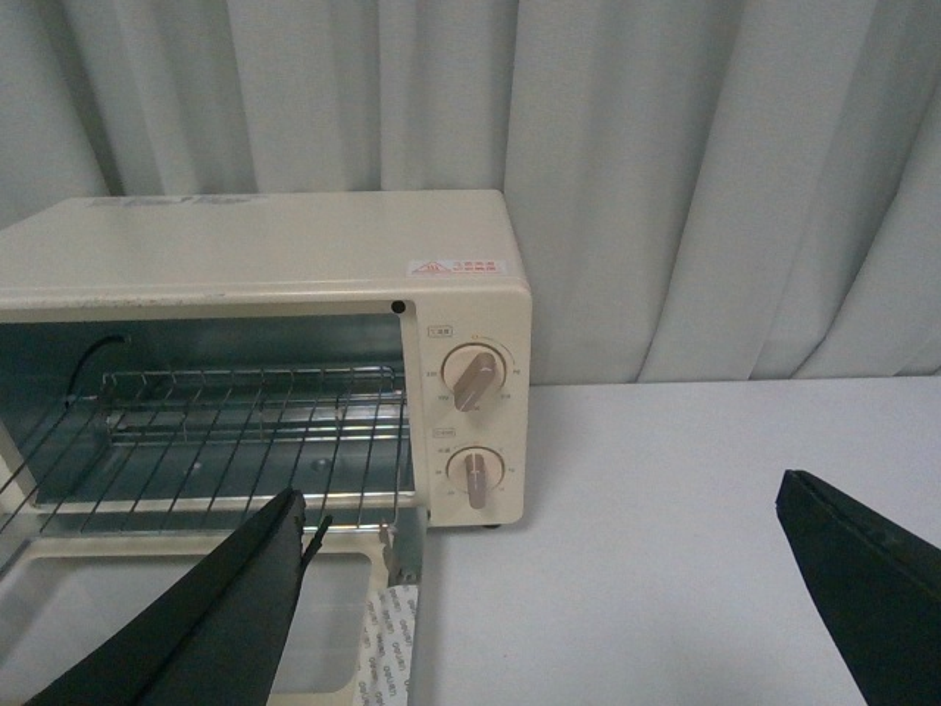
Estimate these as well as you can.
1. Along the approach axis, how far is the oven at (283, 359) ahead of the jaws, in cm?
~35.2 cm
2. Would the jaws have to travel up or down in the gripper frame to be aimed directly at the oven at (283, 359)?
down
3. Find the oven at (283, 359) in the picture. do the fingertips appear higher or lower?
lower
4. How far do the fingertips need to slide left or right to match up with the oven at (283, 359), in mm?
168 mm to the left
